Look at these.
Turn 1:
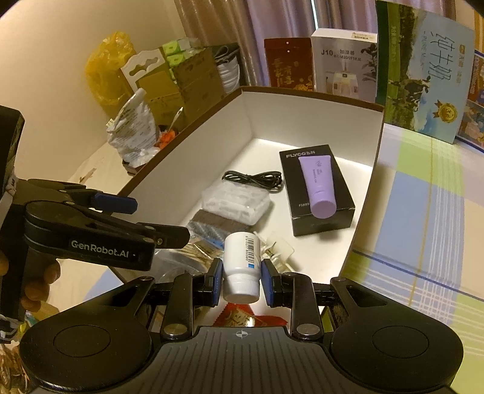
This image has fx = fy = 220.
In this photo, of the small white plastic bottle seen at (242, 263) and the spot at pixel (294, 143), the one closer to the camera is the small white plastic bottle seen at (242, 263).
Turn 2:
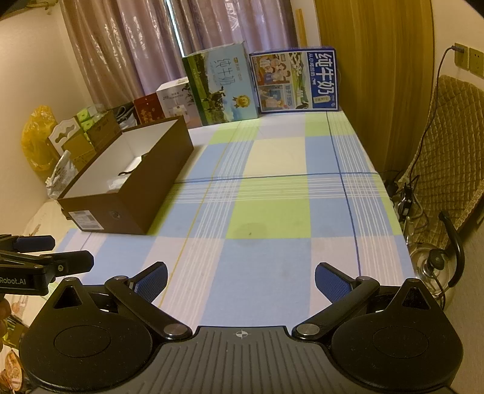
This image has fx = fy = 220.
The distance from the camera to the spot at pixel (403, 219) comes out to 66.3 centimetres.
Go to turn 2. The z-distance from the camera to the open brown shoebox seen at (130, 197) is 38.9 centimetres.
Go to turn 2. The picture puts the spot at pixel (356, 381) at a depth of 3.5 centimetres.
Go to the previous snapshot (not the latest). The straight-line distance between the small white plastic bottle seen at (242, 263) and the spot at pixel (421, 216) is 28.9 centimetres.
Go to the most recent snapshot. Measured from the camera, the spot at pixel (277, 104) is 71.1 centimetres away.
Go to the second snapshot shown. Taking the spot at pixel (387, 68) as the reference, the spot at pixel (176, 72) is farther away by 84.3 centimetres.
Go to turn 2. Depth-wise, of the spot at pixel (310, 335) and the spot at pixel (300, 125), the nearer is the spot at pixel (310, 335).
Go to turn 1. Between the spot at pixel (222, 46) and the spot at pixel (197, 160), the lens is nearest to the spot at pixel (197, 160).
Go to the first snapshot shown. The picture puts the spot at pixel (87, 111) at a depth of 111.4 centimetres.
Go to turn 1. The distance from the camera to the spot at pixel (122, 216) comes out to 24.6 centimetres.
